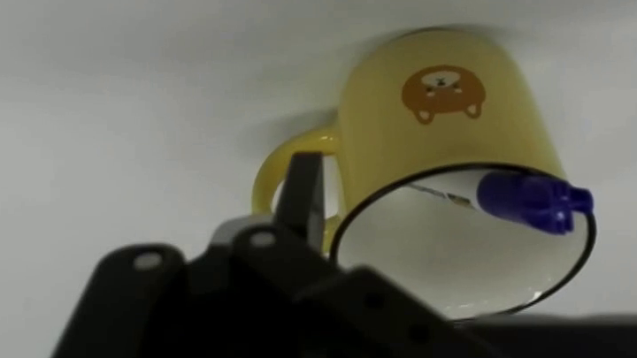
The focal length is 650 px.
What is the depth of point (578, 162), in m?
0.334
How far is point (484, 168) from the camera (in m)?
0.206
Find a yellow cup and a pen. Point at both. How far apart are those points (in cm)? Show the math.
Yellow cup: pixel (442, 131), depth: about 21.9 cm
Pen: pixel (529, 201), depth: about 19.3 cm
Difference in the image plane: about 3.1 cm
Depth difference = 21.9 - 19.3 = 2.6 cm
Distance = sqrt(difference in the image plane^2 + depth difference^2) = sqrt(3.1^2 + 2.6^2) = 4.0 cm
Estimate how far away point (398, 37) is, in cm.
27.3
